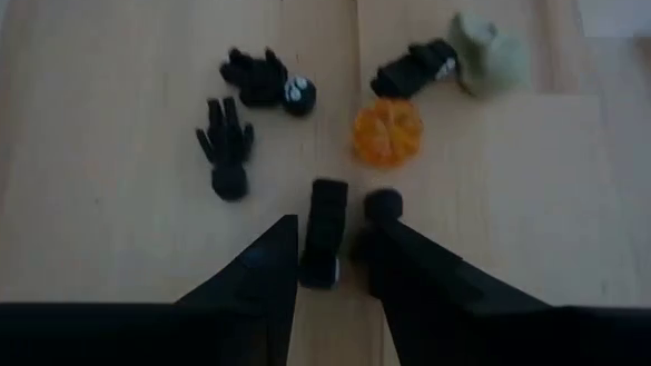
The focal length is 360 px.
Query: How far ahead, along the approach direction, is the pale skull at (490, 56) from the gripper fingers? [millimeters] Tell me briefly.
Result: The along-axis distance from the fingertips to the pale skull at (490, 56) works out to 35mm.
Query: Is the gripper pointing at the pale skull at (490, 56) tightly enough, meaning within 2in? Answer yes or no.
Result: No
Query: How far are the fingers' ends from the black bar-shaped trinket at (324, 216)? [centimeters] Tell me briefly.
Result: From the end effector fingertips to the black bar-shaped trinket at (324, 216) it is 0.8cm.
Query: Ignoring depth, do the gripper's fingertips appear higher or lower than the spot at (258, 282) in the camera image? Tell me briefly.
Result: The gripper's fingertips are higher in the camera image.
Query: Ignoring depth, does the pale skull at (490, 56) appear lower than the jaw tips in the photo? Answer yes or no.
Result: No.
